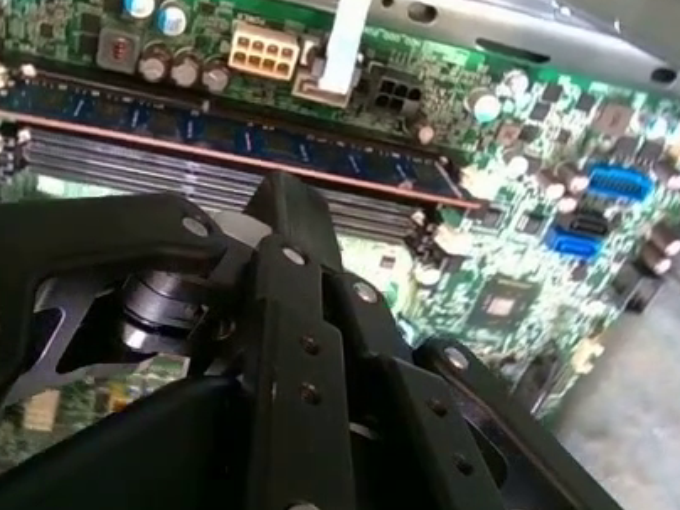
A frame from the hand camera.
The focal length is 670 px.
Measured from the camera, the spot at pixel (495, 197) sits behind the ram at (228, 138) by 5.6 cm.
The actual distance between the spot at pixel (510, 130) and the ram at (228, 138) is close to 9.3 cm.
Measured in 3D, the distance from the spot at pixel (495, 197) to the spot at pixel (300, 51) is 8.8 cm.
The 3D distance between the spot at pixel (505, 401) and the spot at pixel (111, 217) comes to 7.1 cm.
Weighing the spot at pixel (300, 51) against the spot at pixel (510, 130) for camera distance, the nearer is the spot at pixel (300, 51).
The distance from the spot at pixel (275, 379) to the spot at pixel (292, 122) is 13.3 cm.
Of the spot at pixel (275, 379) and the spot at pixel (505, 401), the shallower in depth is the spot at pixel (275, 379).
